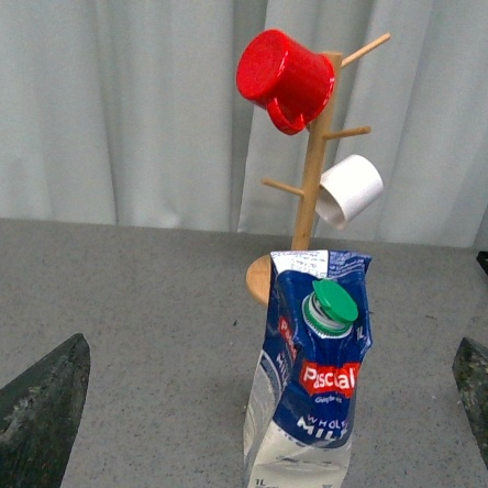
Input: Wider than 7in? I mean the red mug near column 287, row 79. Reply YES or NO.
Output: NO
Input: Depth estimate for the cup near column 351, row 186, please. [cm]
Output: approximately 51.2cm
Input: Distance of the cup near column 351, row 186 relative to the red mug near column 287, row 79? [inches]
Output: approximately 6.6in
